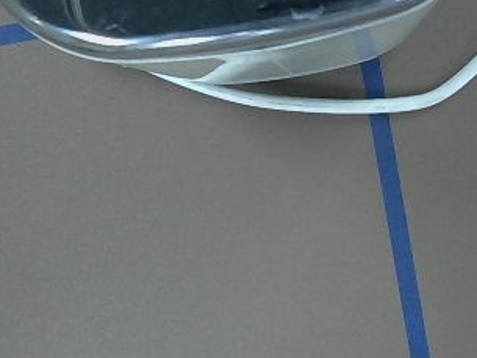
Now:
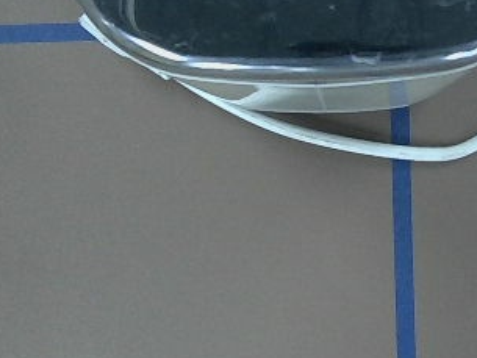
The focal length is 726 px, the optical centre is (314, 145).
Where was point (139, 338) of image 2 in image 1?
[141, 331]
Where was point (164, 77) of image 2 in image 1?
[119, 65]
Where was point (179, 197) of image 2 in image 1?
[158, 185]
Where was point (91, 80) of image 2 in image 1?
[49, 78]
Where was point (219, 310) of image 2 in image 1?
[217, 291]
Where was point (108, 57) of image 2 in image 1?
[63, 51]
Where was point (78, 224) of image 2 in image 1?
[61, 226]
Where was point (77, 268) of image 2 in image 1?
[67, 271]
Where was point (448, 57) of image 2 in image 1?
out of view
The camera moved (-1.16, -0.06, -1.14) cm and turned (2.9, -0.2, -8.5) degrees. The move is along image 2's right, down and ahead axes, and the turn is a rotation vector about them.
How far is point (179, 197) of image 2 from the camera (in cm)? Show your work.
Match in image 1: (158, 185)
Lens distortion: small
With the camera's turn undone = (158, 185) rotated by (-2.9, 0.2, 8.5) degrees = (153, 198)
Disparity in x = 153 - 179 = -26 px
Pixels from centre = 153 - 314 = -161 px
Depth = (focal length · move right - pixels from centre · move ahead) / disparity = (726 · (-1.16) - (-161) · (-1.14)) / (-26) = (-842.16 - 183.54) / (-26) = -1025.7 / (-26) = 39.5 cm
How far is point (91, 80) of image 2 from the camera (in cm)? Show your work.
Match in image 1: (49, 78)
Lens distortion: small
With the camera's turn undone = (49, 78) rotated by (-2.9, 0.2, 8.5) degrees = (63, 77)
Disparity in x = 63 - 91 = -28 px
Pixels from centre = 63 - 314 = -251 px
Depth = (focal length · move right - pixels from centre · move ahead) / disparity = (726 · (-1.16) - (-251) · (-1.14)) / (-28) = (-842.16 - 286.14) / (-28) = -1128.3 / (-28) = 40.3 cm
